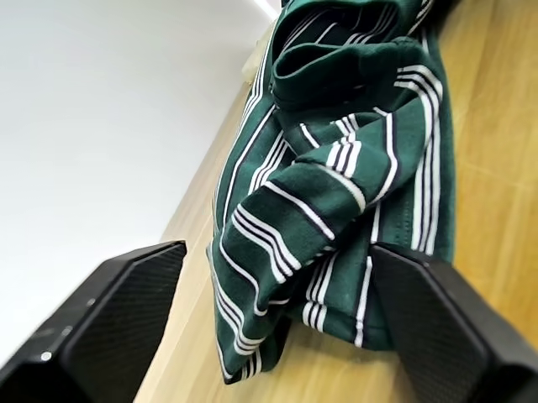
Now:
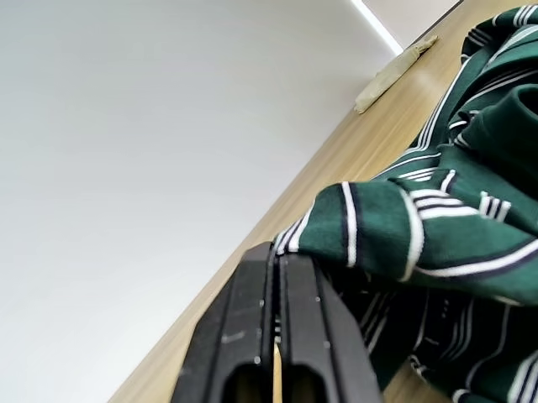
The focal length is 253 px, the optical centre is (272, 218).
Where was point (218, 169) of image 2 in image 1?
[114, 156]
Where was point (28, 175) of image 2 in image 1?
out of view
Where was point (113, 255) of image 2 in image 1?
[9, 277]
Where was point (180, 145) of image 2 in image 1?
[58, 137]
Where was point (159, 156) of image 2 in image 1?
[34, 154]
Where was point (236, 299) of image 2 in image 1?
on the gripper
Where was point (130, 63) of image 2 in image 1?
out of view
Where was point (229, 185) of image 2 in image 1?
[132, 172]
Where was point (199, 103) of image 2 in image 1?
[70, 85]
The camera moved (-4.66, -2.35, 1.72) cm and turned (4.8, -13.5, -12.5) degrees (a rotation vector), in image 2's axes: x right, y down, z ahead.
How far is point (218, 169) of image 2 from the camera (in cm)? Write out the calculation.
In image 1: (114, 156)
Lens distortion: small
Without the rotation = (114, 156) rotated by (-4.8, 13.5, 12.5) degrees = (202, 160)
Parallax in x = 202 − 218 = -16 px
Pixels from centre = 202 − 272 = -70 px
Depth = (focal length × move right − pixels from centre × move ahead) / parallax = (253 × (-4.66) − (-70) × 1.72) / (-16) = (-1178.98 − (-120.4)) / (-16) = -1058.58 / (-16) = 66.2 cm
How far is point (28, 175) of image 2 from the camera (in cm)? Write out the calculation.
In image 1: out of view, so can't triangulate
Depth by eye ≈ 50.9 cm
